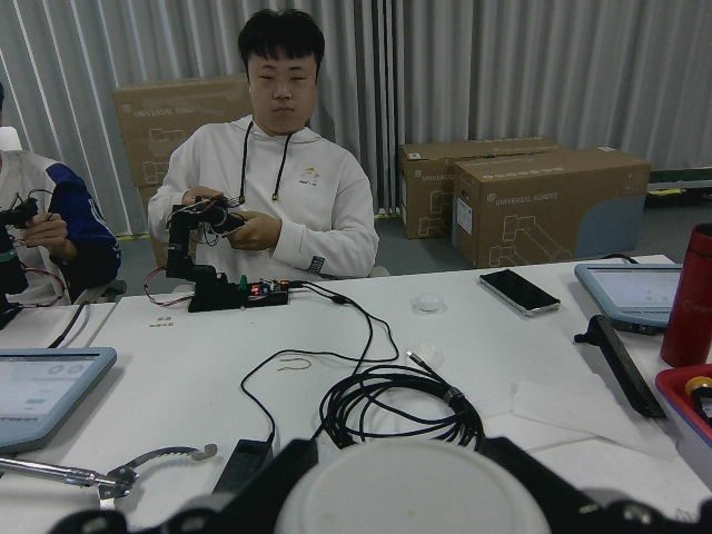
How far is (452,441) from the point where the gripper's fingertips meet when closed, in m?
0.562

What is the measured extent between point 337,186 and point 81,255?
2.252 ft

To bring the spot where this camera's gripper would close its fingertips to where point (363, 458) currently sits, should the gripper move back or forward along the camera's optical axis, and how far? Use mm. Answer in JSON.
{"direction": "back", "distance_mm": 25}

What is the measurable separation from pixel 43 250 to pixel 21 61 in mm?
2291

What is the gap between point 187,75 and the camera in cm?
297.1

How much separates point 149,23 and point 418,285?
2560 millimetres

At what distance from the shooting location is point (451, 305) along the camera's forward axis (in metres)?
1.005

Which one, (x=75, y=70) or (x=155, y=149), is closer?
(x=155, y=149)

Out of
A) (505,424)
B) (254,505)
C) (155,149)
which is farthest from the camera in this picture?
(155,149)

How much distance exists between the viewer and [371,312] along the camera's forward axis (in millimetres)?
994

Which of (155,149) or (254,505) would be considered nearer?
(254,505)

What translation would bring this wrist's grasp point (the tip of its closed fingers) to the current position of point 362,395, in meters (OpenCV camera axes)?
(-0.006, 0.133, 0.609)

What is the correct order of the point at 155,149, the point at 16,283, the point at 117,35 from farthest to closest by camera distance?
1. the point at 117,35
2. the point at 155,149
3. the point at 16,283

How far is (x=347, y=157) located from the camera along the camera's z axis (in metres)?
1.415

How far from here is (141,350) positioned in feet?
3.006

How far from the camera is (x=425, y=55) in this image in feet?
9.964

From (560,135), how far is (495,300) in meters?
2.689

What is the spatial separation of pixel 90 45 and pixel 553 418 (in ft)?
10.180

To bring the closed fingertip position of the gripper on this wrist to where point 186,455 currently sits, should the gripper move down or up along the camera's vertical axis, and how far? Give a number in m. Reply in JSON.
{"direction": "down", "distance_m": 0.195}

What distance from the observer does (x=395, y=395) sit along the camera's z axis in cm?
77.4

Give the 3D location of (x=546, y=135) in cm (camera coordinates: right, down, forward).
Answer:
(120.7, -84.6, 331.4)

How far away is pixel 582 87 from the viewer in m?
3.201

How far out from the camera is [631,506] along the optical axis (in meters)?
0.109

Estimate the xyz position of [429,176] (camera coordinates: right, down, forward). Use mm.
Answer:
(406, -514, 2932)

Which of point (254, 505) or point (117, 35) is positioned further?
point (117, 35)

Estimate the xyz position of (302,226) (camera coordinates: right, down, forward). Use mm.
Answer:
(-141, -102, 1298)

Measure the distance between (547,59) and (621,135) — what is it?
724 millimetres
